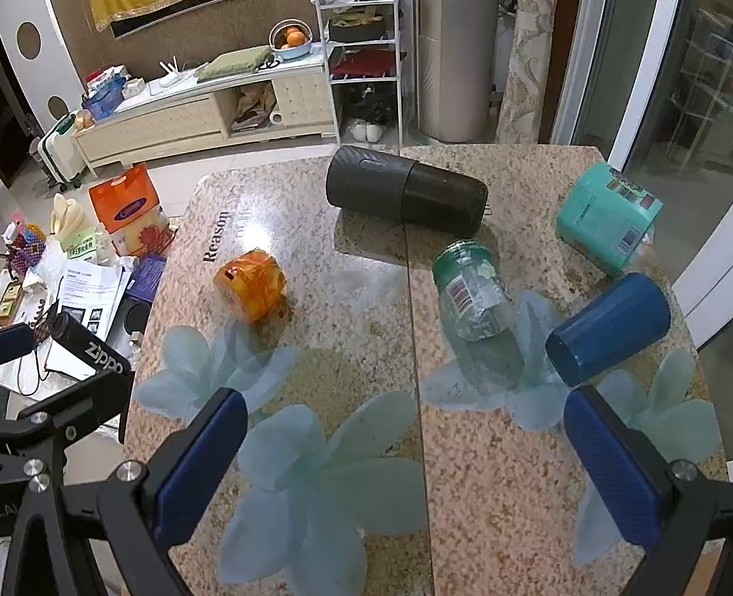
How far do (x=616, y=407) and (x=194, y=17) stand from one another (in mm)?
2318

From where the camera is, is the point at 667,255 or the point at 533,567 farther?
the point at 667,255

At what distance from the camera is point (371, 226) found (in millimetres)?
457

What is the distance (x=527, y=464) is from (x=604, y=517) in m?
0.097

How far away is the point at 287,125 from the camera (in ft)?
5.746

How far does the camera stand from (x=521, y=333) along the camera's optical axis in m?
0.359

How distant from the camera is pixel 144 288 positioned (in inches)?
31.05

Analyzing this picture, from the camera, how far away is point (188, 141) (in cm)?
181.4

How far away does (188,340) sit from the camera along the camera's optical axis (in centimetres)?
40.3

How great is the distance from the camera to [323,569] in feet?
0.874

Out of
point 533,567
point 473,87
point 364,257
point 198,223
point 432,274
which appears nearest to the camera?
point 533,567

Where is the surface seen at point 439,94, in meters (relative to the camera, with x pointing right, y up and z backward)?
(0.304, 0.892, -1.467)

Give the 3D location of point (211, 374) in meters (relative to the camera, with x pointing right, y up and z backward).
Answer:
(-0.167, -0.082, -0.378)

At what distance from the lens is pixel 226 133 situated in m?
1.787

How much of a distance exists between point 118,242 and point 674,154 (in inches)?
95.59

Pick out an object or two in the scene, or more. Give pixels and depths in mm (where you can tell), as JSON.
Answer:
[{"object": "black flask", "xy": [405, 191], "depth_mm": 393}, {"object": "cluttered low table", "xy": [65, 305]}, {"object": "dark blue cup", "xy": [611, 328], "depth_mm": 284}, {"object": "teal carton", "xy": [608, 218], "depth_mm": 321}, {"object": "orange jar", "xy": [252, 283], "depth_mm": 362}, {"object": "granite table", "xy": [343, 478], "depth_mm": 310}]

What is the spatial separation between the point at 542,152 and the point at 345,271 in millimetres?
357

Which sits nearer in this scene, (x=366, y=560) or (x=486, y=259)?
(x=366, y=560)
